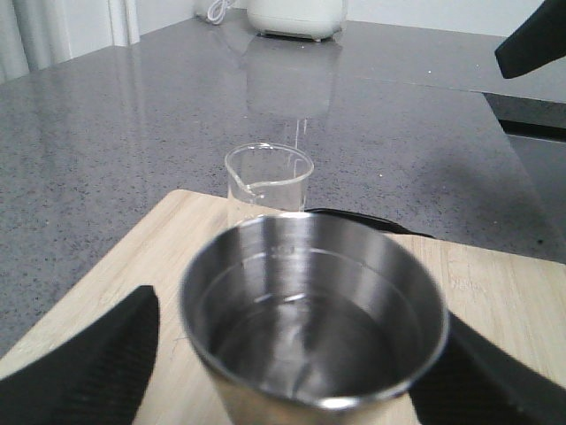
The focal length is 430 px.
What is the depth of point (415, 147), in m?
0.479
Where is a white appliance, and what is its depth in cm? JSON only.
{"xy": [315, 19], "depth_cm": 88.6}
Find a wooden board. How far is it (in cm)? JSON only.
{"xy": [509, 296], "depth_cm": 25.2}
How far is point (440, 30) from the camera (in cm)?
117.9
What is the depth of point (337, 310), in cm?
9.3
